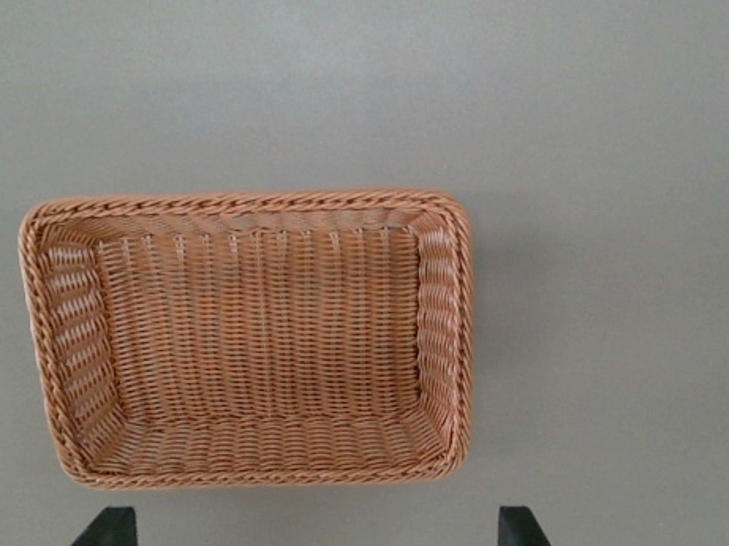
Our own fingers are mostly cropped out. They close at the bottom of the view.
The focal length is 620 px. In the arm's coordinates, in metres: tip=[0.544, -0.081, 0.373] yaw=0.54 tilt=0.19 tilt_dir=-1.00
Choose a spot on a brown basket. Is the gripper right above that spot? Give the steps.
Brown basket: pixel (228, 337)
Where the gripper would land: (342, 242)
Gap right in the image ≈ -0.102 m
Gap up in the image ≈ -0.083 m
Image right, in the arm's axes = (cos(yaw), sin(yaw)) = (cos(0.54), sin(0.54)) = (0.858, 0.514)
Image up, in the arm's axes = (-sin(yaw), cos(yaw)) = (-0.514, 0.858)
Move = gap right × image right + gap up × image up = -0.102 × (0.858, 0.514) + (-0.083) × (-0.514, 0.858) = (-0.045, -0.124) m
New position = tip + move = (0.544, -0.081) + (-0.045, -0.124) = (0.499, -0.205) m
Distance to move = √((-0.045)² + (-0.124)²) = 0.132 m
Lined up (within 0.02 m)? 0.132 ≥ 0.02, so no
